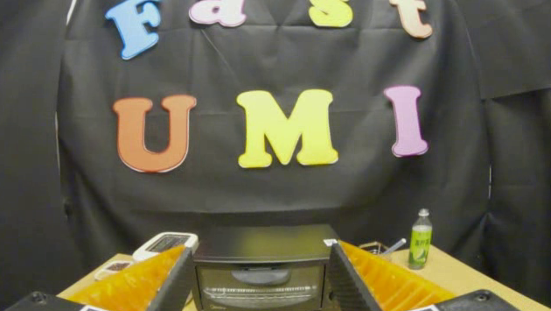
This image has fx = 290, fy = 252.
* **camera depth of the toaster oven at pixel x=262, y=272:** 494 mm
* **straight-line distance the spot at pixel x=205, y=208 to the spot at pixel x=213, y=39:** 725 mm
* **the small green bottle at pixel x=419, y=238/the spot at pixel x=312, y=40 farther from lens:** the spot at pixel x=312, y=40
